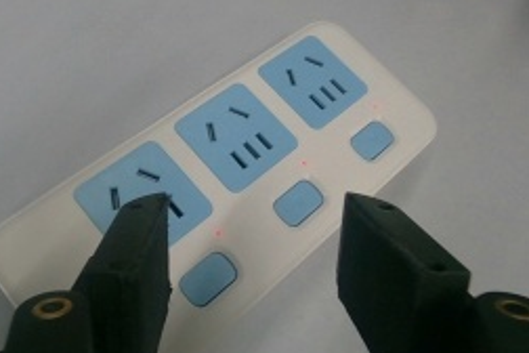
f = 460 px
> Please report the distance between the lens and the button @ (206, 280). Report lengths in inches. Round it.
6in
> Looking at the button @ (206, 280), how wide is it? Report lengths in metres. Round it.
0.01m
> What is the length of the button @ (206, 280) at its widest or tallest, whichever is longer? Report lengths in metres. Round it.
0.02m
